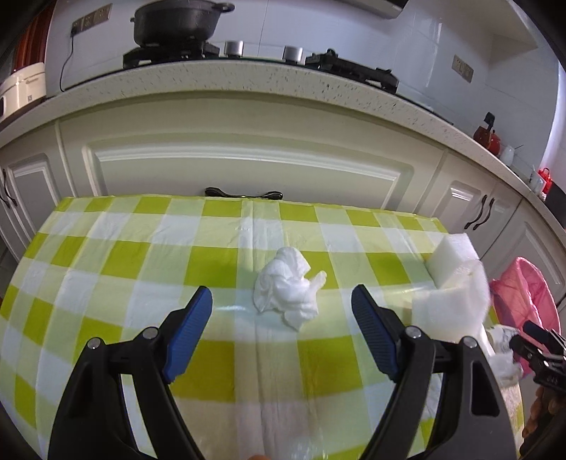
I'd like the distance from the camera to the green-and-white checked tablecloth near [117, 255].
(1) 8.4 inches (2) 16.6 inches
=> (1)
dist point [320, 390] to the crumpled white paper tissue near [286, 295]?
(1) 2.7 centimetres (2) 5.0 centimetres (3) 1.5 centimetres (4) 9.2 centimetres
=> (4)
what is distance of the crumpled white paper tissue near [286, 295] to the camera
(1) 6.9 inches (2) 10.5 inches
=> (1)
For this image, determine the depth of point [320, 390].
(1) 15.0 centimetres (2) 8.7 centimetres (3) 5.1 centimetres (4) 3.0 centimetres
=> (1)
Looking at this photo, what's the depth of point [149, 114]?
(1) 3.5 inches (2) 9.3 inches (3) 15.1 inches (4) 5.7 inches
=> (2)
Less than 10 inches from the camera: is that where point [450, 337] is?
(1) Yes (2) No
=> (1)
